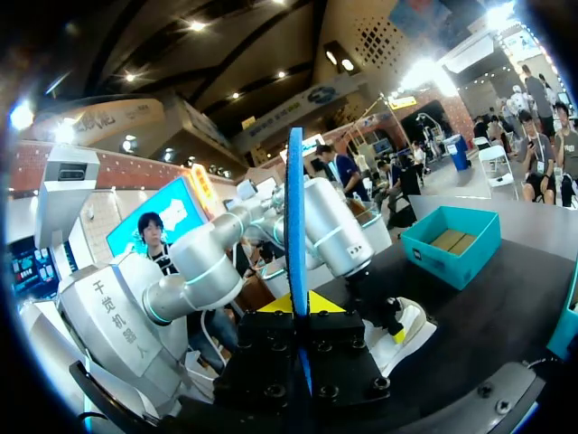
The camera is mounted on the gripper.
### How far does the camera sit from the spot at pixel (445, 243)? Roughly is fine.
Maybe 2 ft.

### How far does the camera sit from the spot at pixel (262, 294)? Roughly is fine.
Maybe 6 ft.

### How far does the camera sit from the spot at pixel (350, 87)? Roughly is fine.
Maybe 17 ft.

### How far does the camera sit from the spot at pixel (271, 111)? Roughly is fine.
Maybe 20 ft.

### How far does the camera sit from the spot at pixel (195, 108)? Roughly is fine.
Maybe 14 ft.

### How far does the camera sit from the spot at pixel (270, 149)? Roughly is fine.
Maybe 23 ft.

### What's the camera's distance to the spot at pixel (409, 91)? Roughly is fine.
Somewhere near 15 ft.

